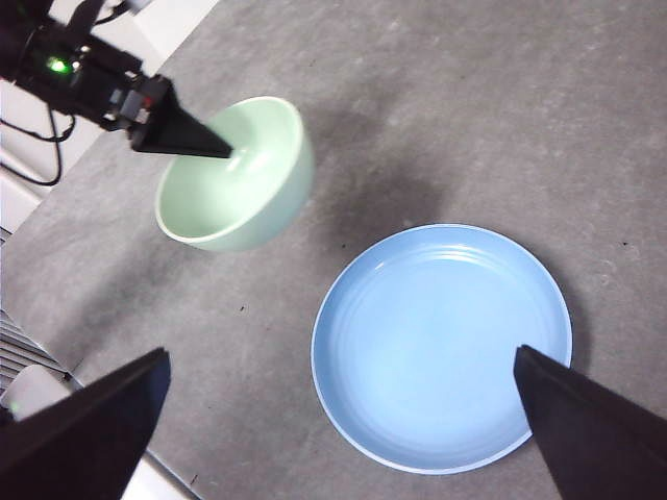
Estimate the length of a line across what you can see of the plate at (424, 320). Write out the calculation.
True span ≈ 19.6 cm
Edges: (377, 459), (499, 234)
Apparent span = sqrt((499 - 377)^2 + (459 - 234)^2) = 256 px
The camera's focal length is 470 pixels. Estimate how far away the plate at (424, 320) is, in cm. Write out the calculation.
Depth = focal length * true span / apparent span = 470 * 19.6 / 256 = 36.0 cm
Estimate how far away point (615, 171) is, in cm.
39.8
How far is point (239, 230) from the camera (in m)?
0.327
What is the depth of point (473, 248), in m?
0.396
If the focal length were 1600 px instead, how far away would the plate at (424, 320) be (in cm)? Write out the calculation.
Depth = focal length * true span / apparent span = 1600 * 19.6 / 256 = 122.5 cm
